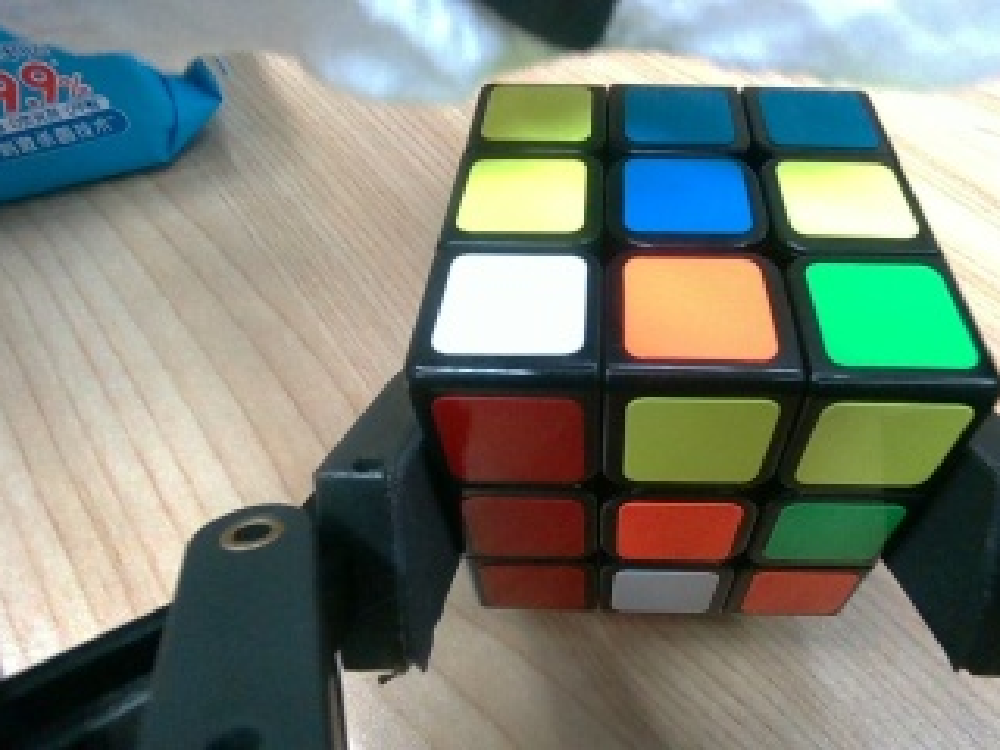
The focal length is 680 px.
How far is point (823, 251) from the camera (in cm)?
6.6
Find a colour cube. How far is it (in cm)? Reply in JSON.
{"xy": [704, 382], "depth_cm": 5.6}
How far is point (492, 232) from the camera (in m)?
0.067
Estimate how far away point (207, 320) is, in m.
0.152
